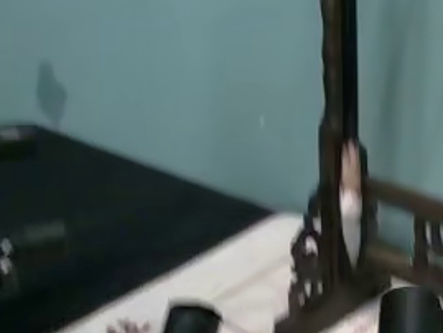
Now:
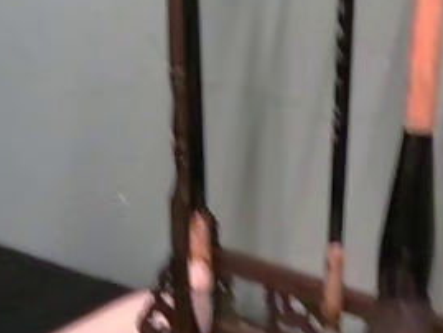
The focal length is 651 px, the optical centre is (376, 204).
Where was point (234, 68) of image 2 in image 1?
out of view
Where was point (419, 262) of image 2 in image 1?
out of view
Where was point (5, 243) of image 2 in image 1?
[154, 164]
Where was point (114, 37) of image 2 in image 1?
out of view
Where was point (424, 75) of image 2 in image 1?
out of view
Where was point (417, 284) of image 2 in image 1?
out of view
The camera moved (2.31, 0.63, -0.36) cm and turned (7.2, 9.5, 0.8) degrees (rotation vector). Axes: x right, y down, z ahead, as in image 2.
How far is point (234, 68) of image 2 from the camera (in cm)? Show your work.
In image 1: out of view, so can't triangulate
Depth ≈ 45.8 cm
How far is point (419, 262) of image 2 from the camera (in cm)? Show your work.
In image 1: out of view, so can't triangulate
Depth ≈ 28.3 cm
